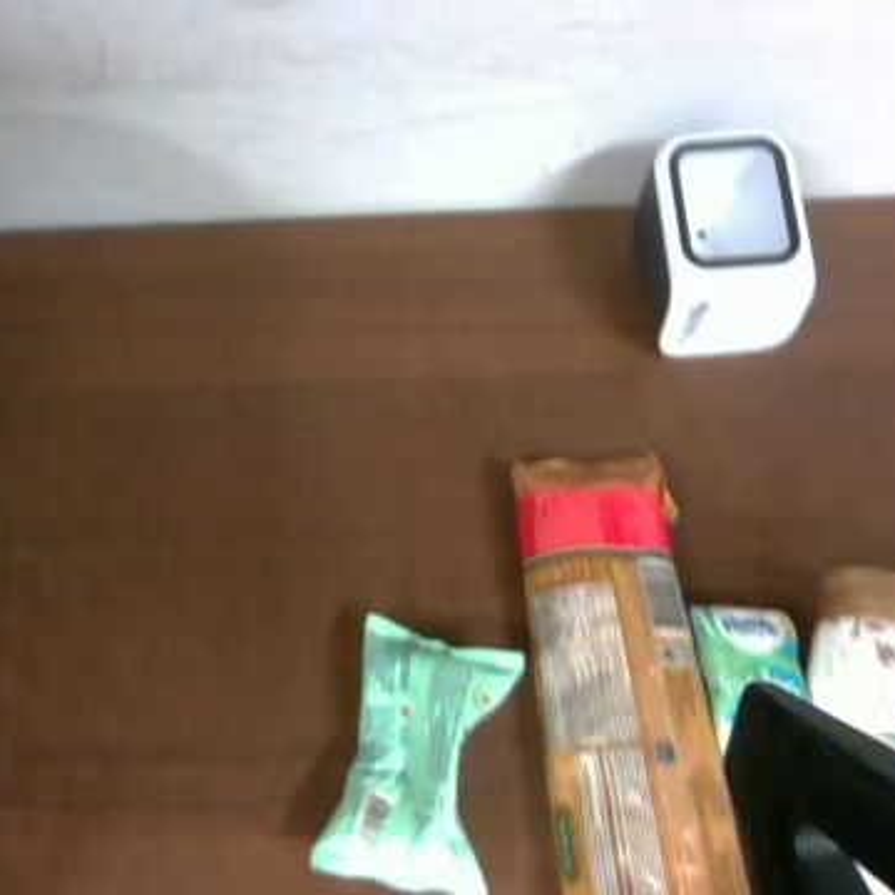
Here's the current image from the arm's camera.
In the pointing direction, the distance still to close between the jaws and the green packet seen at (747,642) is 0.265 metres.
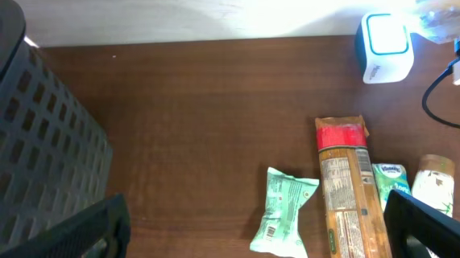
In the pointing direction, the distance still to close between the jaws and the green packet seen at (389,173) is 0.269 metres.
